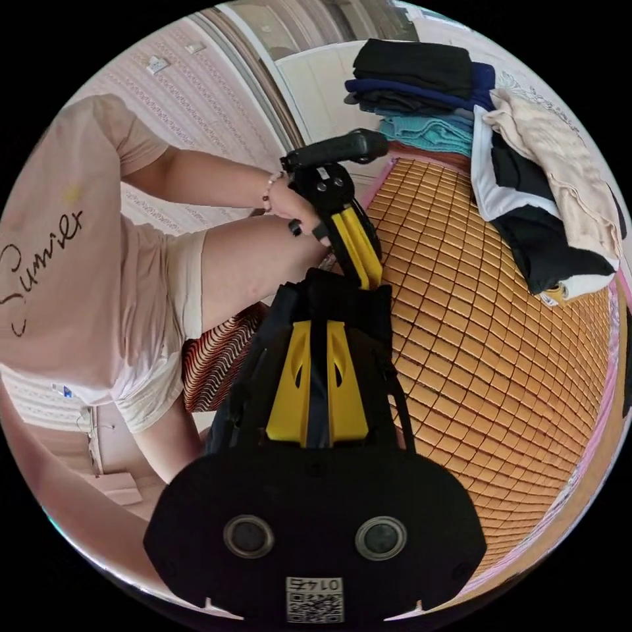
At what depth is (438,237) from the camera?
27.2 cm

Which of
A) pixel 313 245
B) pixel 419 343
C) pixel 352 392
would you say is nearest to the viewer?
pixel 352 392

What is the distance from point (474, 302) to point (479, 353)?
8.2 cm

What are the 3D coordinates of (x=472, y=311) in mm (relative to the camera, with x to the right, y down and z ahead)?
(250, -16, 228)

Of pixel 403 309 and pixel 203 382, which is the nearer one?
pixel 403 309

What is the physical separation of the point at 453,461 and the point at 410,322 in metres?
0.237

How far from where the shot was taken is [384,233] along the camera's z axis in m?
0.307

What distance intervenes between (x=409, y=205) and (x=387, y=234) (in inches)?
3.76

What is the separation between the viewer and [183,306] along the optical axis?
1.084 ft

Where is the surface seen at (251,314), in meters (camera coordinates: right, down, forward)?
(-0.164, -0.018, 0.455)

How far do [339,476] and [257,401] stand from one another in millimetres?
43

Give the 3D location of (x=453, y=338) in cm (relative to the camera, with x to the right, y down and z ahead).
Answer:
(21.1, 2.5, 23.1)

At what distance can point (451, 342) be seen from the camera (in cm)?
23.1

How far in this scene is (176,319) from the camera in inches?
13.26

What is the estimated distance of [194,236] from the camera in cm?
30.7

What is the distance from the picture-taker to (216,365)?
42.7cm

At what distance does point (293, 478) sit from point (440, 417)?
0.899 feet

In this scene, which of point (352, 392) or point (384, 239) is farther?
point (384, 239)

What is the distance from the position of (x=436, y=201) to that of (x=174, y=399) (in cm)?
76.4

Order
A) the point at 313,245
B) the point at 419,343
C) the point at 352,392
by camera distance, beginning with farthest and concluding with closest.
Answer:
the point at 313,245 → the point at 419,343 → the point at 352,392

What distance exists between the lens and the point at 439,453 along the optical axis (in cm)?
19.6

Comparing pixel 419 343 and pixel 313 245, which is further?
pixel 313 245

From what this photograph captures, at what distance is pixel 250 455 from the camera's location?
0.046 meters
